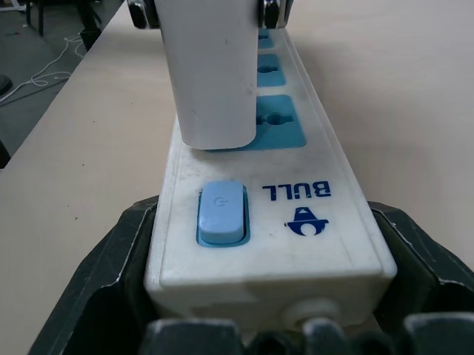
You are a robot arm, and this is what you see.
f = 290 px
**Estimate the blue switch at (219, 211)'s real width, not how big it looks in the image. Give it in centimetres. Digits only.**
1

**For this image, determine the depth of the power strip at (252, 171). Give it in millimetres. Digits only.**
81

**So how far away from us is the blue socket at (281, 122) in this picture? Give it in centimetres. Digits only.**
10

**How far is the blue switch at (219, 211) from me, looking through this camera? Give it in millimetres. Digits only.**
68

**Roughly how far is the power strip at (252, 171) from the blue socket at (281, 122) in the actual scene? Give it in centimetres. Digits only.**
3

